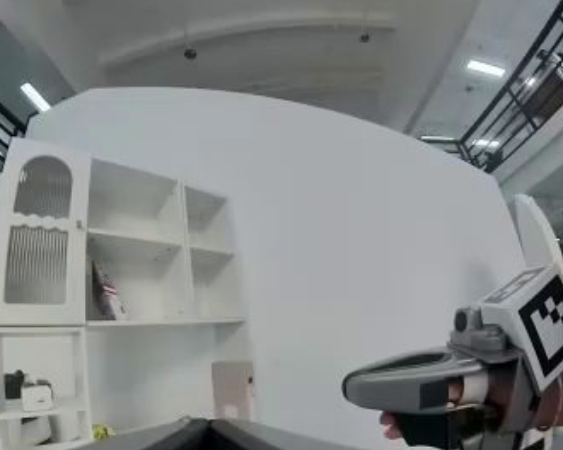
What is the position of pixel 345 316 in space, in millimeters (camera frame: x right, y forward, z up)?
(334, 1265, -437)

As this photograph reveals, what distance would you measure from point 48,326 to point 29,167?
1.760ft

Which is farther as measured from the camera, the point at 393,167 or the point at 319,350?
the point at 393,167

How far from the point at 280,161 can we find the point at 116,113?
4.886ft

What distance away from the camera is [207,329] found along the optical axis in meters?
1.22

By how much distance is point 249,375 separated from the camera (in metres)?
0.95

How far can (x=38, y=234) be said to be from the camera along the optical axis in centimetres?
55.5

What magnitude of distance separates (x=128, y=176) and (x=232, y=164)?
0.78 metres

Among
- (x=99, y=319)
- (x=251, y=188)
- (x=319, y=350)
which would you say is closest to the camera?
(x=99, y=319)

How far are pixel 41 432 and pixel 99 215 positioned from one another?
4.241 ft

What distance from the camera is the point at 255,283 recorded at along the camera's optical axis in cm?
127.6

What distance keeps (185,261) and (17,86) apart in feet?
12.95

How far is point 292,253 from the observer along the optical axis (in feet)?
4.55

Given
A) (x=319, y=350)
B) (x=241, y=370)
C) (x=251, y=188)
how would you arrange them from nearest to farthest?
(x=241, y=370)
(x=319, y=350)
(x=251, y=188)

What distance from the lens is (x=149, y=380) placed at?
1058mm

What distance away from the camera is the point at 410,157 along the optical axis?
1.87 metres

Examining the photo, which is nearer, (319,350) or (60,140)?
(319,350)

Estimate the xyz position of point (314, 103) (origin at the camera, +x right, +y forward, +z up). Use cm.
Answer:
(59.0, 435.9, 197.8)

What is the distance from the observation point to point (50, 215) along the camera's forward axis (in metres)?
0.60

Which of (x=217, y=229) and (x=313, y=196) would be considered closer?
(x=217, y=229)

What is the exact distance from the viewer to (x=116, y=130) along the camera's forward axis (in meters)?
1.82

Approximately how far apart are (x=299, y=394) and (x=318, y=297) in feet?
1.59

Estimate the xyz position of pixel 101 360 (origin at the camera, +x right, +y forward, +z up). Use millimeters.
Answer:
(-1001, 1072, -743)
